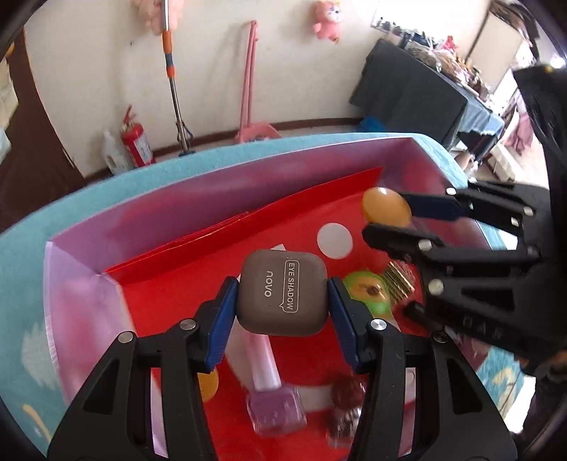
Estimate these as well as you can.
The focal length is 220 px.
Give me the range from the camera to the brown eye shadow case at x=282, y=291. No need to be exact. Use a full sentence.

The camera depth at the brown eye shadow case at x=282, y=291 is 0.11 m.

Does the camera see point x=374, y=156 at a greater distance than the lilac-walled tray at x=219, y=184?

Yes

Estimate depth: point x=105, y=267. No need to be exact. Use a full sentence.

In this image, the depth of point x=105, y=267 is roughly 0.12 m.

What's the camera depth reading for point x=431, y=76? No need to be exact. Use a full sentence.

From where the picture was taken, point x=431, y=76 is about 0.68 m away.

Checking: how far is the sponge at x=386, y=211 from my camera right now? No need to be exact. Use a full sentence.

The range from the camera to the sponge at x=386, y=211 is 0.13 m.

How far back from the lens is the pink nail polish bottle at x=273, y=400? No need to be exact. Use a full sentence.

The camera sees the pink nail polish bottle at x=273, y=400 at a depth of 0.10 m.

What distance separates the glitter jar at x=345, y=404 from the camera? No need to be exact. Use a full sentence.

The estimated depth of the glitter jar at x=345, y=404 from the camera is 0.10 m.

